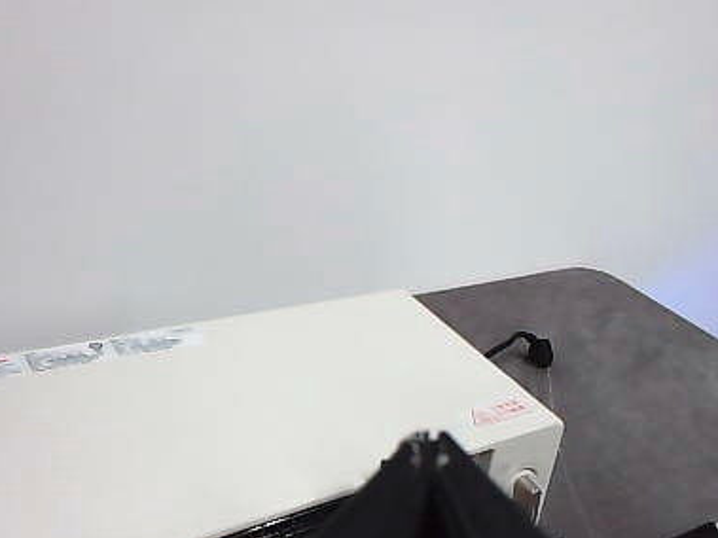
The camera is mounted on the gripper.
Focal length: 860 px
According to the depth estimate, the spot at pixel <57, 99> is 81.8 cm from the camera.
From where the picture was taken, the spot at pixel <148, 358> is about 56.8 cm away.
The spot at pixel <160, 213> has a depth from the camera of 91.7 cm.
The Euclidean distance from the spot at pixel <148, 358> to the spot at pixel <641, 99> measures 88.5 cm.
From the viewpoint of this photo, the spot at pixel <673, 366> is 105.3 cm away.
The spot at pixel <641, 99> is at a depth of 120.4 cm.
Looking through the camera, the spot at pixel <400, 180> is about 105.7 cm away.
